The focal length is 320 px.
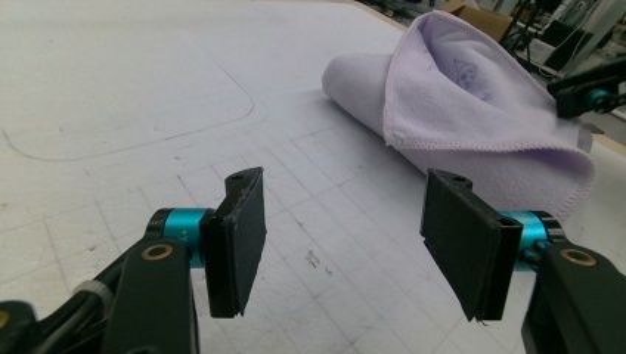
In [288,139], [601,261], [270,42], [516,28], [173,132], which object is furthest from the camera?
[516,28]

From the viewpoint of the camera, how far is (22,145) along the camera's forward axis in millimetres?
164

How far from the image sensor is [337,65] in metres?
0.248

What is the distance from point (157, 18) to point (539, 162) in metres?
0.344

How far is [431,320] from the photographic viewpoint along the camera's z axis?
14.9cm

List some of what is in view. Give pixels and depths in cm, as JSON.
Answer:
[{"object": "towel", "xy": [459, 111], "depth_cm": 20.2}]

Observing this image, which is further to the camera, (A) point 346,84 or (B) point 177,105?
(A) point 346,84

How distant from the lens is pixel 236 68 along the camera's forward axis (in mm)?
276

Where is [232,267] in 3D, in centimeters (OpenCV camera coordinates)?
(-1.8, 2.0, 7.1)

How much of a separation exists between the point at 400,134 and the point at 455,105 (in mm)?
45

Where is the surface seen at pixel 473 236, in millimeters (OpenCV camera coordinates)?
(39, 14, 77)

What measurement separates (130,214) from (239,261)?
103mm

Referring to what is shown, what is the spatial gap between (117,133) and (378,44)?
1.106ft

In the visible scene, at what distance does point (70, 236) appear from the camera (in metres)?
0.135

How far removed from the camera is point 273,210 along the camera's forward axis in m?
0.173

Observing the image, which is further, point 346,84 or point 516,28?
point 516,28

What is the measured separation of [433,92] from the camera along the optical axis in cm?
20.9

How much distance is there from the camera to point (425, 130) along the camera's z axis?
19.9 cm
